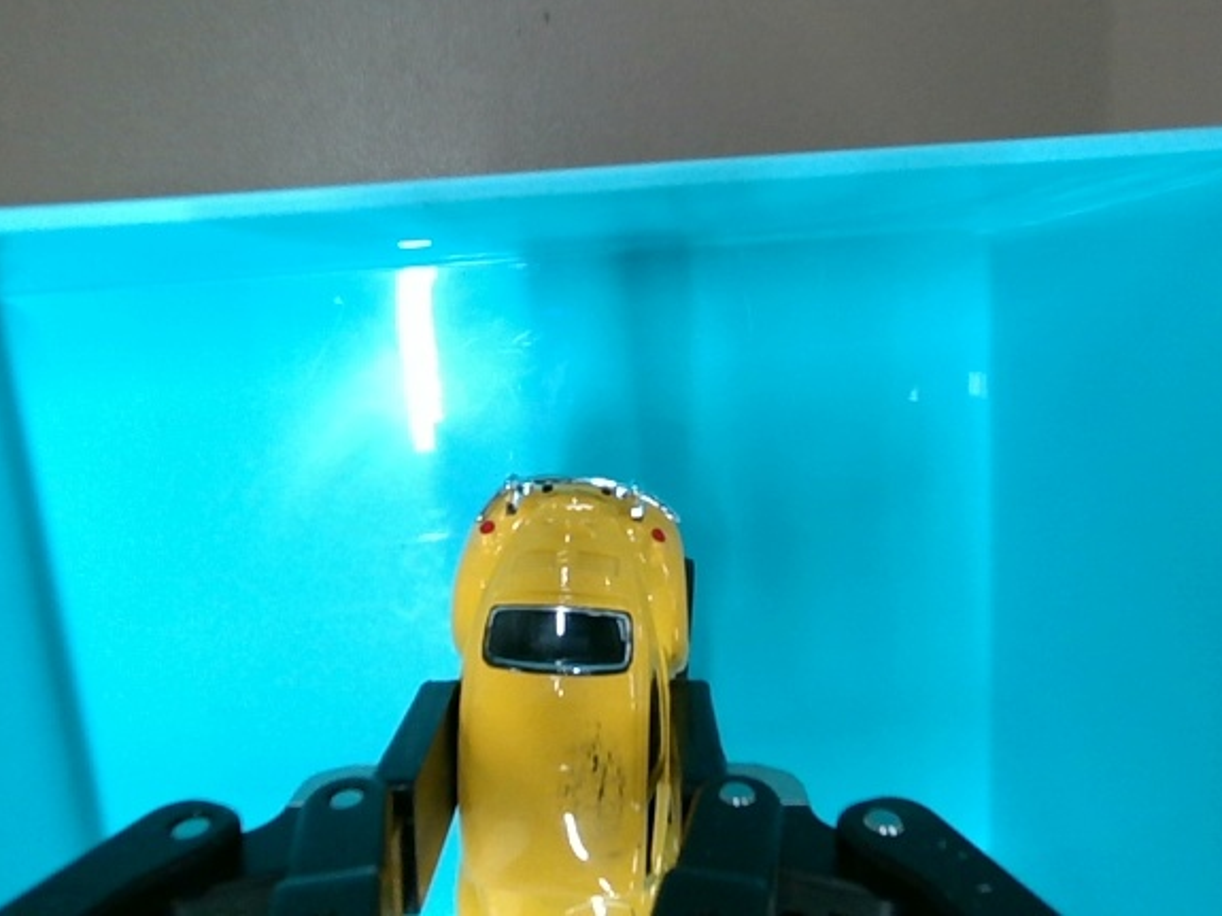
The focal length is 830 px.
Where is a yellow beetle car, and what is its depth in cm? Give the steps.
Position in the image: (572, 577)
Edges: (462, 697), (668, 697)
Size in pixels = 668 - 462 = 206 px
Actual size ≈ 3.6 cm
Depth = focal length · actual size / size in pixels = 830 · 3.6 / 206 = 14.5 cm
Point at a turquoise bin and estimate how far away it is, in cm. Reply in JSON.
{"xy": [951, 396], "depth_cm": 25.6}
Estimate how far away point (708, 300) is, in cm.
24.8
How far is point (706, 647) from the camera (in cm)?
26.4
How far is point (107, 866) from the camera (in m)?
0.101
